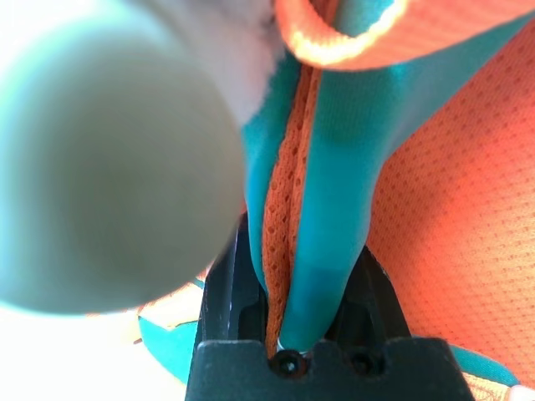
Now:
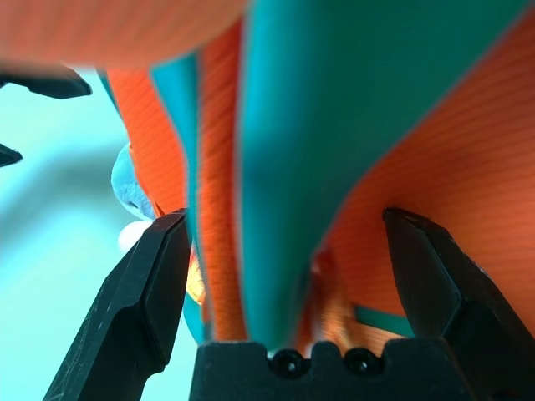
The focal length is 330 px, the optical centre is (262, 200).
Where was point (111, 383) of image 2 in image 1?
on the gripper
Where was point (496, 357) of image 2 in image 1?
on the gripper
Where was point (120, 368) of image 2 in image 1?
on the gripper
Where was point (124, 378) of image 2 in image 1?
on the gripper
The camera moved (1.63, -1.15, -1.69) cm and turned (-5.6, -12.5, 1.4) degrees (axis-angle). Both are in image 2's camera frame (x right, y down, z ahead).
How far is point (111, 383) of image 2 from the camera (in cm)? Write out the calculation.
In image 1: it moves with the camera, so can't triangulate
Estimated depth ~ 6.8 cm
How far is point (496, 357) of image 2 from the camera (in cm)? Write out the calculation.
In image 1: it moves with the camera, so can't triangulate
Estimated depth ~ 6.8 cm
